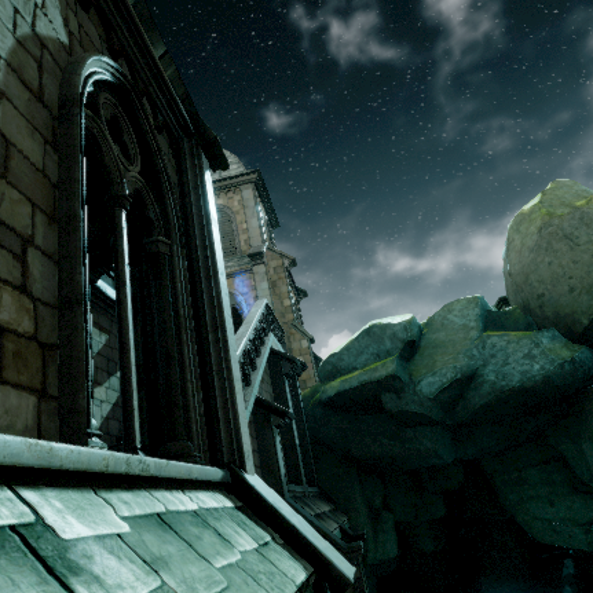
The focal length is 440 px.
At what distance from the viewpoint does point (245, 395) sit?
10062 mm

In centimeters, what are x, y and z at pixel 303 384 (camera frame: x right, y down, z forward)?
(40, 451, 2176)

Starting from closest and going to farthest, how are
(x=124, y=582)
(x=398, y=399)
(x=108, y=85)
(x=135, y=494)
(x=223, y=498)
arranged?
1. (x=124, y=582)
2. (x=135, y=494)
3. (x=223, y=498)
4. (x=108, y=85)
5. (x=398, y=399)

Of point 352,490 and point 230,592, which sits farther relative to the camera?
point 352,490

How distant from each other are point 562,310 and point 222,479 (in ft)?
38.2

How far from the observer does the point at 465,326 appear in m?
14.1

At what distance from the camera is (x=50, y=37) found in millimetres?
4161

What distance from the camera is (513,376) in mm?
12491

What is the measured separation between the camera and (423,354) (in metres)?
14.4

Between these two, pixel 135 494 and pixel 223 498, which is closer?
pixel 135 494

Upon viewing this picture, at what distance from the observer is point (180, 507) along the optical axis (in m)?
3.34

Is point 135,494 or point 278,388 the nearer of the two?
point 135,494

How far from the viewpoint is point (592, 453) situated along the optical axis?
12188 millimetres

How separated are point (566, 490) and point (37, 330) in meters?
17.3

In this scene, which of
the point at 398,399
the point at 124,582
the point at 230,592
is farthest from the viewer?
the point at 398,399

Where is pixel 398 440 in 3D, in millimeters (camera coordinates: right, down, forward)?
(3572, 5085, 14653)

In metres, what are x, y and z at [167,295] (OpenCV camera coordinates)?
(-1.48, 0.02, 5.31)

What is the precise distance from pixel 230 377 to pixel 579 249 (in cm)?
1082

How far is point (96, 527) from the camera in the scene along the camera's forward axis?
2.22 metres

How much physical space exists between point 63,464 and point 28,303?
1.06 m

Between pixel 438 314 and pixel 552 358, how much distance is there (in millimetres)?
4045

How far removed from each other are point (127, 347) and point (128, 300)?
19.2 inches

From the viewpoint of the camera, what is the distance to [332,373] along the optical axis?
16.1 meters
